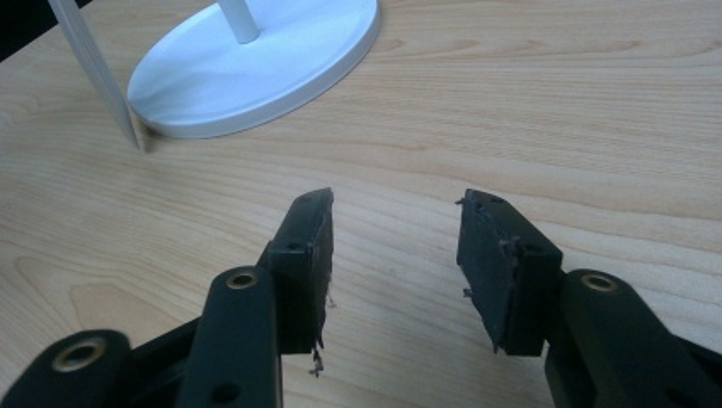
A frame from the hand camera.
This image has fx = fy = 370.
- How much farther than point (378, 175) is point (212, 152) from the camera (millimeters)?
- 46 millimetres
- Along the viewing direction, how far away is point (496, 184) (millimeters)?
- 160 millimetres
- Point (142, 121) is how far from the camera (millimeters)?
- 270 millimetres
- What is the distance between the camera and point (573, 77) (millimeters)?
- 188 millimetres
